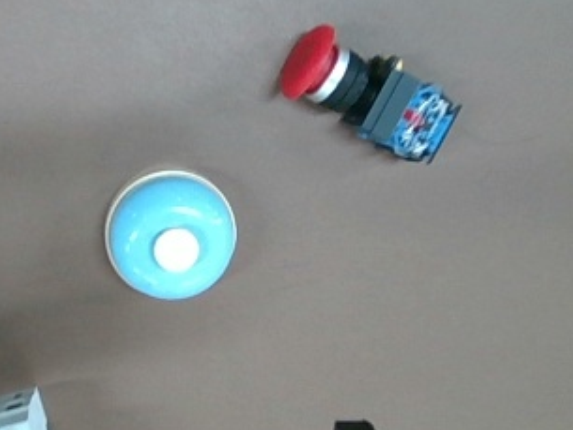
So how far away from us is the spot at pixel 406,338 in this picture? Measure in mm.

Somewhere near 405mm.

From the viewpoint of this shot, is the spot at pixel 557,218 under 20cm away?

no

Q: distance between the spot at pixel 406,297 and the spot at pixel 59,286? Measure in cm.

Estimated: 18.1cm.

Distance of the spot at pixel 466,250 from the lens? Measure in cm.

That's 40.4cm.

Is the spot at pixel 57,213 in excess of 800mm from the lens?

no

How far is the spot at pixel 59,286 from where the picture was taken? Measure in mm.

I'd estimate 353mm.

